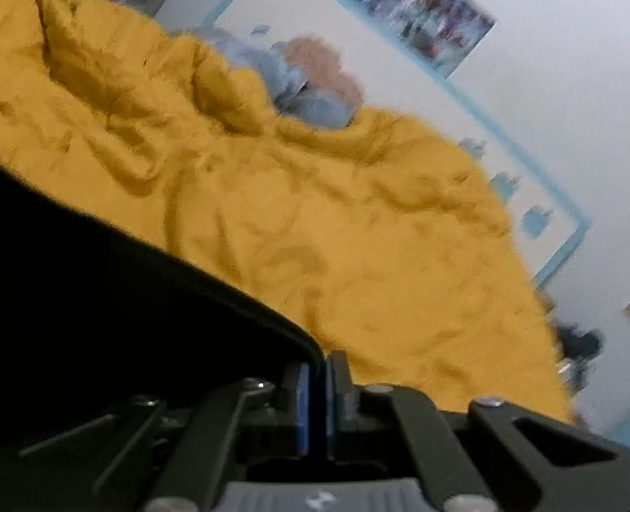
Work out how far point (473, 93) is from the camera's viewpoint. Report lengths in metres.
1.685 m
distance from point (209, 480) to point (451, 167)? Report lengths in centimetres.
113.6 cm
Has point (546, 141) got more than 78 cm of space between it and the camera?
Yes
